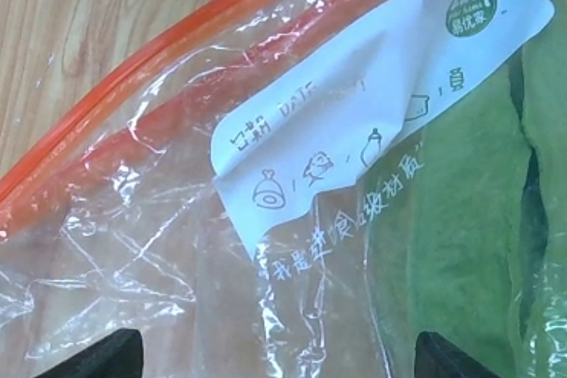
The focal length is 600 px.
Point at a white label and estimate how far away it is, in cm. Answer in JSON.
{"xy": [307, 135], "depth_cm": 18.2}
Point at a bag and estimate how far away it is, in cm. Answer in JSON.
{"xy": [399, 140], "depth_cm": 18.7}
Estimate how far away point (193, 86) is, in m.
0.229
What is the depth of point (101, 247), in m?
0.227
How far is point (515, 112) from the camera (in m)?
0.173
